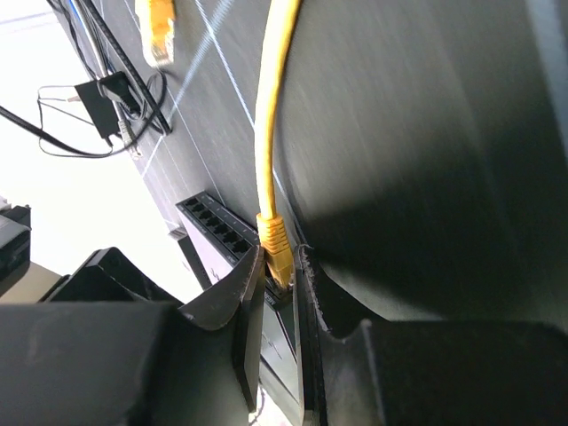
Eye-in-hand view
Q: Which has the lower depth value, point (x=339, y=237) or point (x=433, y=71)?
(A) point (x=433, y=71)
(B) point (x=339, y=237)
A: A
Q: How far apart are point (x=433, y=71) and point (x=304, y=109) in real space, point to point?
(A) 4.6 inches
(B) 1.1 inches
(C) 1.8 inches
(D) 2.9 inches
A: C
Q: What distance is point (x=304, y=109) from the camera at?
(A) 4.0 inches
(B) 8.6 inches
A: A
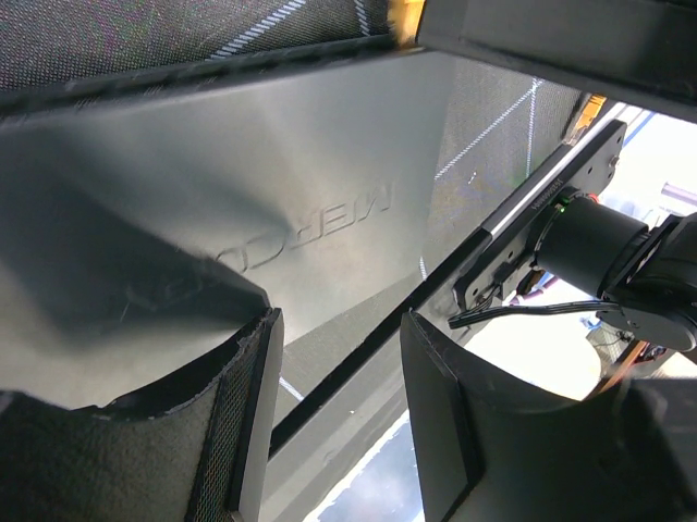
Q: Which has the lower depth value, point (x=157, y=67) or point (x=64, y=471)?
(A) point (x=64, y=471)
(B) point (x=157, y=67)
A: A
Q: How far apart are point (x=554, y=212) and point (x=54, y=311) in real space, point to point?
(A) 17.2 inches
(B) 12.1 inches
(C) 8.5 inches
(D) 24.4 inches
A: B
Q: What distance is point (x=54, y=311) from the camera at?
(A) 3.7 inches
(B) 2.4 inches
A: A
